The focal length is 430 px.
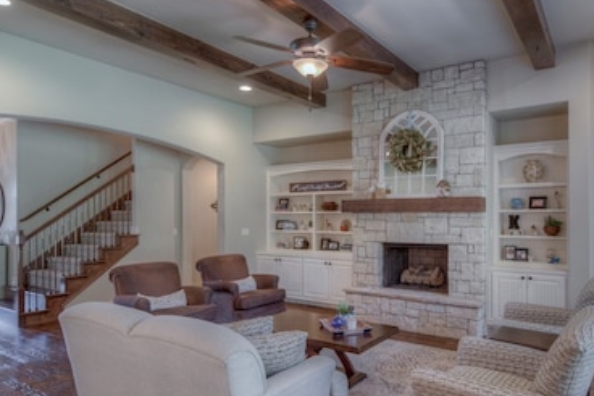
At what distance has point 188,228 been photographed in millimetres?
8154

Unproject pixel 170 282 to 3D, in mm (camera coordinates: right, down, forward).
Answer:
(-1444, 988, 5201)

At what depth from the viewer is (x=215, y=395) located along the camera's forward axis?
1949mm

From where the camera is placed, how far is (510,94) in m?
4.86

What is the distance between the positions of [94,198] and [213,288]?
3749mm

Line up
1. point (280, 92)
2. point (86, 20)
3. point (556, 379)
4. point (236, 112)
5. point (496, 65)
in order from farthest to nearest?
point (236, 112)
point (280, 92)
point (496, 65)
point (86, 20)
point (556, 379)

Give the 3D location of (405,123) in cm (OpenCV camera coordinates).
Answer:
(146, -97, 557)

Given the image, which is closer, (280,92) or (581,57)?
(581,57)

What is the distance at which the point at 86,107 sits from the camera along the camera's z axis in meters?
5.17

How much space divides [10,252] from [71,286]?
197 cm

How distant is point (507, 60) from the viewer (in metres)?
4.89

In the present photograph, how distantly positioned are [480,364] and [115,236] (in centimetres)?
589

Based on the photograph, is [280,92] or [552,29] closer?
[552,29]

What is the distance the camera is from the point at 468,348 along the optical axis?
2729 mm

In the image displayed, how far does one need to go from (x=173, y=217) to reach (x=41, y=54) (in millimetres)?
3611

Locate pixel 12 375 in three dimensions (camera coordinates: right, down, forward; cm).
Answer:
(-254, 161, 415)

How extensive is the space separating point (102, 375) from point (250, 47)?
355cm

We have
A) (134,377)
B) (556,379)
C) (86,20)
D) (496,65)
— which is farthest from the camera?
(496,65)

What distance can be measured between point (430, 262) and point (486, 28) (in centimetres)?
310

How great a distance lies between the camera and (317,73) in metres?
3.71

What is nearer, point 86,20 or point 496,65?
point 86,20

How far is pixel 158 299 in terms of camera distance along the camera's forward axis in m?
4.56

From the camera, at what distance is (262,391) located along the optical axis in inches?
79.6
